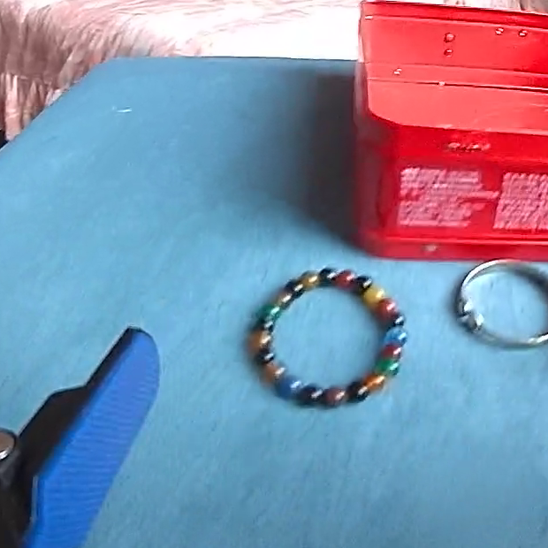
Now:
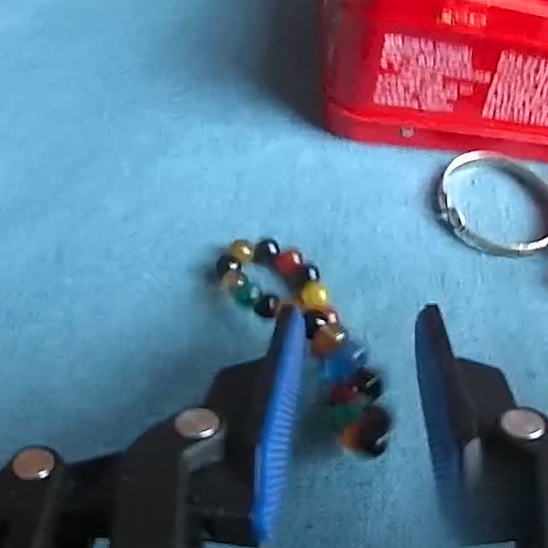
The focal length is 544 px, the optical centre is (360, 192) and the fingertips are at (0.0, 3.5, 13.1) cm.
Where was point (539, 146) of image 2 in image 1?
out of view
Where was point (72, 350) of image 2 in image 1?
[148, 443]
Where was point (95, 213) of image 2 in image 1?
[161, 332]
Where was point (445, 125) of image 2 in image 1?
[464, 238]
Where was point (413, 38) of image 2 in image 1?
[427, 167]
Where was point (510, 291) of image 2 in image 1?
[523, 380]
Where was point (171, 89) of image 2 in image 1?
[222, 220]
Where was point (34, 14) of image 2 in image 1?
[89, 151]
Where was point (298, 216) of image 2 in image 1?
[337, 327]
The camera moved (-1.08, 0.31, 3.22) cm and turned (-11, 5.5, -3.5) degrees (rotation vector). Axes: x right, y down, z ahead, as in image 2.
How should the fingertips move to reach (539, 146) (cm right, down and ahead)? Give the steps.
Same point in image 1: out of view, so can't triangulate
Depth by eye ~ 22.2 cm
Right of the camera ~ 7.6 cm
Down from the camera ~ -2.0 cm
From the fingertips = (right, down, depth) - fingertips = (7.6, -2.0, 22.2) - (0.0, 3.5, 13.1) = (7.6, -5.5, 9.1) cm
If I closed now, would that point be between the fingertips? no
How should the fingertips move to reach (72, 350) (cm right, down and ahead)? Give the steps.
Same point in image 1: (148, 443)
Lens distortion: too large to triangulate
Depth by eye ~ 13.0 cm
Right of the camera ~ -7.9 cm
Down from the camera ~ 4.3 cm
From the fingertips = (right, down, depth) - fingertips = (-7.9, 4.3, 13.0) - (0.0, 3.5, 13.1) = (-7.9, 0.8, -0.1) cm
If I closed now, would that point be between the fingertips? no
